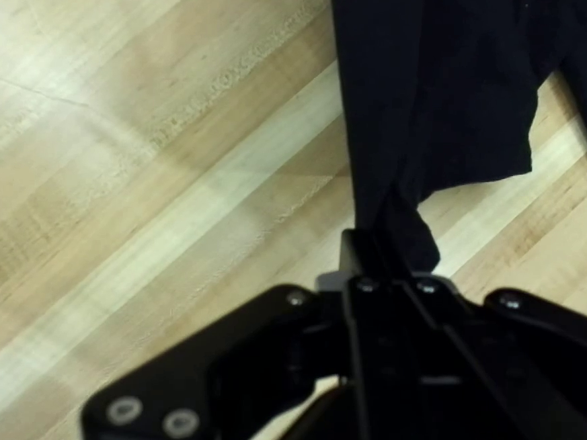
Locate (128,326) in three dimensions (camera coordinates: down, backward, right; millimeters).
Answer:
(61, -284, -96)

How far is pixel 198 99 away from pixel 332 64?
8.1 cm

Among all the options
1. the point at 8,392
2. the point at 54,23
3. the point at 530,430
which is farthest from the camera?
the point at 8,392

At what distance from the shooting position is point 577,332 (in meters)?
0.110

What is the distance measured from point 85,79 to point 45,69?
2.0cm

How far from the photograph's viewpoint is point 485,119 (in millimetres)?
287

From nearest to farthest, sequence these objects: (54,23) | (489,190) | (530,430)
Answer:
(530,430) < (54,23) < (489,190)

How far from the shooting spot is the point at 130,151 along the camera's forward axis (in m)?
0.268

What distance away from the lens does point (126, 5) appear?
0.255 meters

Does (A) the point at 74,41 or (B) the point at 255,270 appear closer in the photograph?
(A) the point at 74,41

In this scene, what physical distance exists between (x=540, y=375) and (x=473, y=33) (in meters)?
0.229

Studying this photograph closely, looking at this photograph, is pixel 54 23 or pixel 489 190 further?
pixel 489 190

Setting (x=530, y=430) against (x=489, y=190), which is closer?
(x=530, y=430)

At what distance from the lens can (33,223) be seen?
262 mm

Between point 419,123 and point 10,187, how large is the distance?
220mm

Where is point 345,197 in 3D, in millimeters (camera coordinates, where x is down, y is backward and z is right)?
(-14, -302, 31)

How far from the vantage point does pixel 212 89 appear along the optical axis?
10.73 inches

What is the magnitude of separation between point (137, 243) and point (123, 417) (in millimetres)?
206

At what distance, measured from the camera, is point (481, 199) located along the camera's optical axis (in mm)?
324

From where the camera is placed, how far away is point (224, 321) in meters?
0.109

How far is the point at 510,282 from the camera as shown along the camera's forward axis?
34.1 cm

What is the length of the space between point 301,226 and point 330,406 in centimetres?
21.2

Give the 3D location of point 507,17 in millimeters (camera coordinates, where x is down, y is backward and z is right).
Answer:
(-113, -275, 119)
